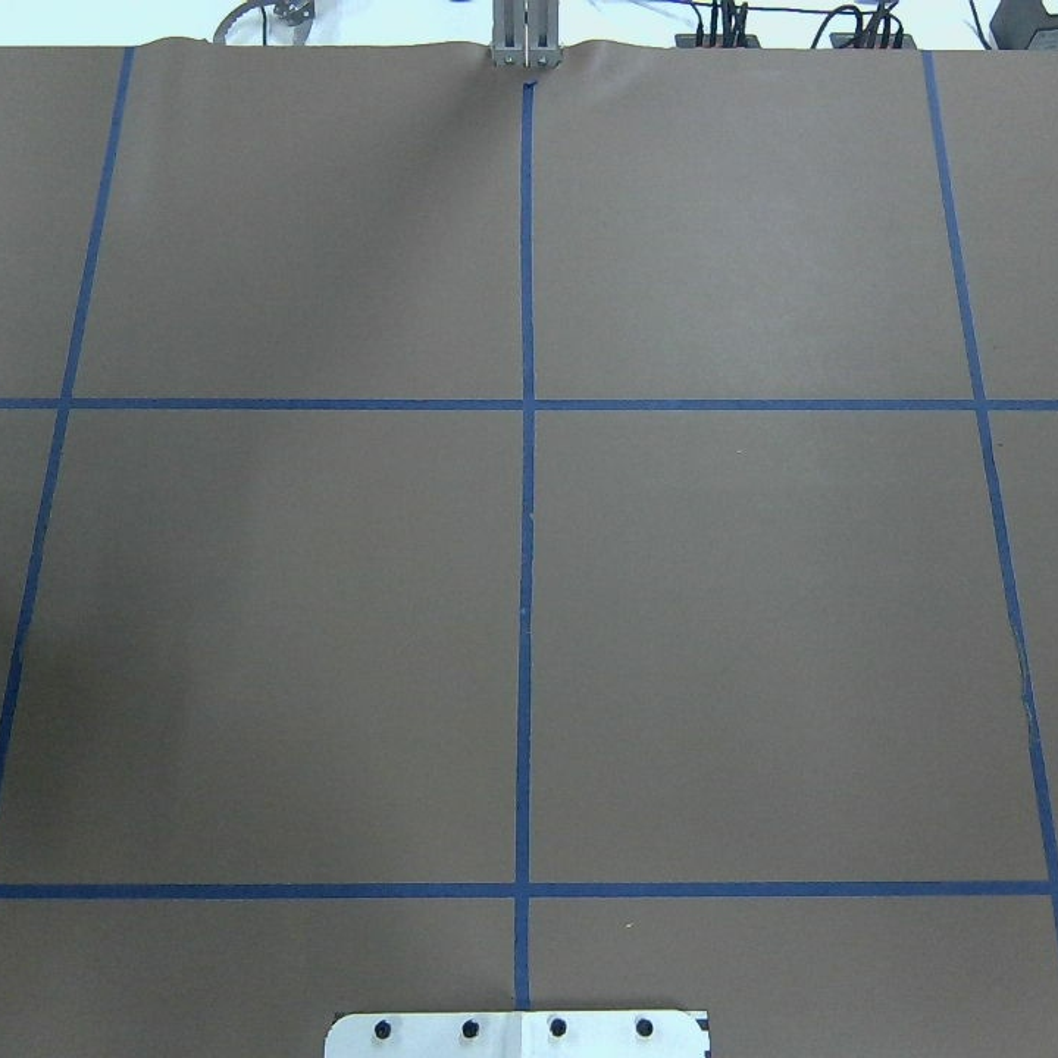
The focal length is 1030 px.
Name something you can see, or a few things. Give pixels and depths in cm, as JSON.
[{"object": "grey metal clamp", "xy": [297, 15], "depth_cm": 118.5}]
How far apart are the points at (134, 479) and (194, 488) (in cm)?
5.2
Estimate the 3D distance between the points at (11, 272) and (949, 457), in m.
0.857
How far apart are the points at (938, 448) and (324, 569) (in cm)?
53.5
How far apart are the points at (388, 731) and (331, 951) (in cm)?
16.2
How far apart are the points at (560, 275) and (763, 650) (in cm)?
38.9
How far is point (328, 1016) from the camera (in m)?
0.726
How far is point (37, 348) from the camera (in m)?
0.910
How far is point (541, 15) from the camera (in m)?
0.975
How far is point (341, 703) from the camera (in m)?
0.809
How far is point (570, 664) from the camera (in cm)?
82.0
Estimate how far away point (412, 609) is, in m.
0.831
